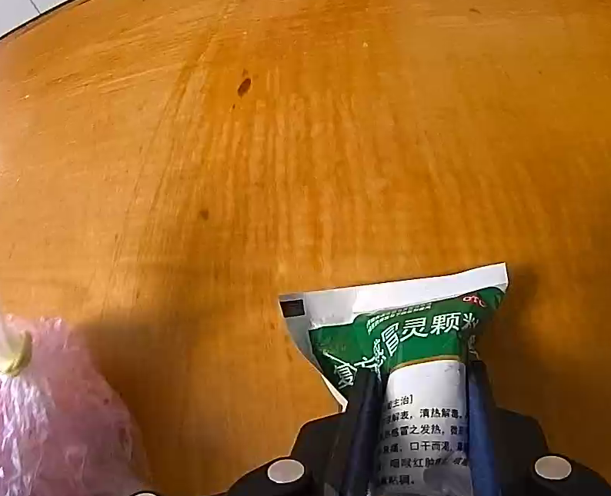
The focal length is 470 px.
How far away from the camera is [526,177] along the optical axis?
0.524 ft

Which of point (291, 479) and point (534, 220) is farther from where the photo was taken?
point (534, 220)

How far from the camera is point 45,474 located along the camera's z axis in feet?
0.36

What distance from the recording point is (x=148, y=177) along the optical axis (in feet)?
0.71

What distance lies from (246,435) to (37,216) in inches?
6.92

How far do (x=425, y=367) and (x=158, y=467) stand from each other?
0.11 m

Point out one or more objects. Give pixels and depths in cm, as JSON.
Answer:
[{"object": "green-and-white sachet", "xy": [413, 353], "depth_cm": 10.1}]

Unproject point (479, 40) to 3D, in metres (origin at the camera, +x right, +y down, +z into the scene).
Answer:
(0.078, -0.101, 0.199)

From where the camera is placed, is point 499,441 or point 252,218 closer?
point 499,441

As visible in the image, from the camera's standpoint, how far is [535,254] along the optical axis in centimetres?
14.6

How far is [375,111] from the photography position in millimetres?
194

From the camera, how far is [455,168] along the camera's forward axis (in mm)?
170

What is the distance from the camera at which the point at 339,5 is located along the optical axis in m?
0.24

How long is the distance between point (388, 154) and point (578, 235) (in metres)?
0.08

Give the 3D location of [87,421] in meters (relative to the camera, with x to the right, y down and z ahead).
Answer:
(-0.064, 0.046, 0.117)

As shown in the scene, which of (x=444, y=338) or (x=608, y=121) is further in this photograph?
(x=608, y=121)

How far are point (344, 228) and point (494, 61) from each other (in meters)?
0.11

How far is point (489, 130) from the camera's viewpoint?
0.17 m
